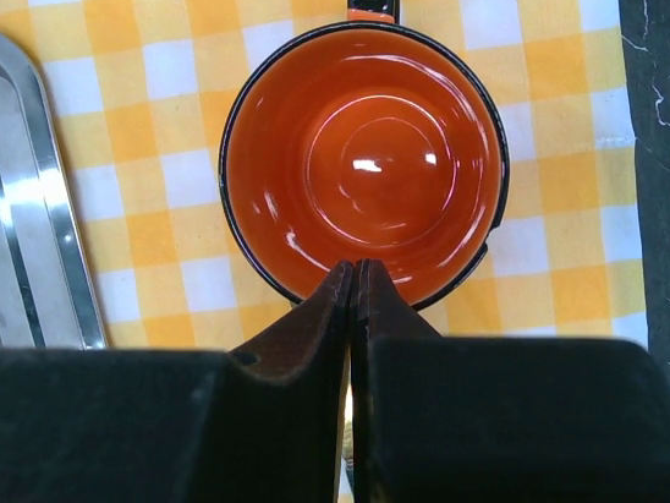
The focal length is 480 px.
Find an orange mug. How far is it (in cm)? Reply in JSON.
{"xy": [378, 141], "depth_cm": 17.9}
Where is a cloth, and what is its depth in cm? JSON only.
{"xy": [144, 16], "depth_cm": 22.6}
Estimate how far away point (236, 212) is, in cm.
15.1
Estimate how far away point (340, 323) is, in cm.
9.4
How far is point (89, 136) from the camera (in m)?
0.23
